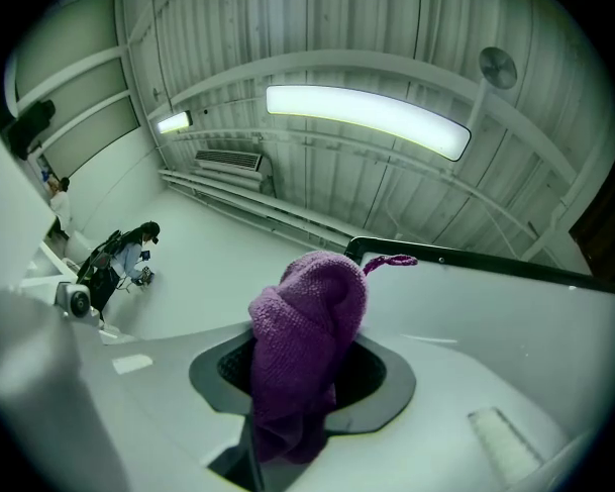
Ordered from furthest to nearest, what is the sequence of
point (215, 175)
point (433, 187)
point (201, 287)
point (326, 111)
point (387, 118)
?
1. point (215, 175)
2. point (201, 287)
3. point (433, 187)
4. point (326, 111)
5. point (387, 118)

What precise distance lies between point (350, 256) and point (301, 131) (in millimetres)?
1140

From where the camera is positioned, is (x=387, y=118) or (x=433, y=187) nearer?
(x=387, y=118)

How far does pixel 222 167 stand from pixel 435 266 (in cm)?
214.1

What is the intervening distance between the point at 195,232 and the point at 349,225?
80.80 inches

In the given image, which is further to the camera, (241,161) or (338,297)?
(241,161)

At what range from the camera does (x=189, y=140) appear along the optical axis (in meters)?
1.831

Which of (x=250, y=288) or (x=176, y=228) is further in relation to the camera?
(x=176, y=228)

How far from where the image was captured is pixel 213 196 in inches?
86.97

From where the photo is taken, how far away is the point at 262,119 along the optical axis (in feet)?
3.909

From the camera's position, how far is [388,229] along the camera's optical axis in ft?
4.831

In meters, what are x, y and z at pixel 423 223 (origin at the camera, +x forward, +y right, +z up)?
(1.216, 1.079, 0.204)

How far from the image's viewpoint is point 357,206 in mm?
1463

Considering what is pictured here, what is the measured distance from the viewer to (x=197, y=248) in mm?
1718

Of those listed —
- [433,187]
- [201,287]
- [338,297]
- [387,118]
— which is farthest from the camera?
[201,287]

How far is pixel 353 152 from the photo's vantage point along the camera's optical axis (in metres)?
1.090

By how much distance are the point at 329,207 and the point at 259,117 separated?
1.188 m

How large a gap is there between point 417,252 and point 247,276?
1603mm

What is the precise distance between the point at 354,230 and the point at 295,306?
1256mm

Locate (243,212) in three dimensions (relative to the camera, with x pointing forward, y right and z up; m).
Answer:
(2.016, -0.895, 0.470)

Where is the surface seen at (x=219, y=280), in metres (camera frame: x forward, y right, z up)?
(1.476, -0.942, -0.371)

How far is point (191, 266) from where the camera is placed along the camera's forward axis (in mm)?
1558

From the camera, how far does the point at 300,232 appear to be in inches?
70.55
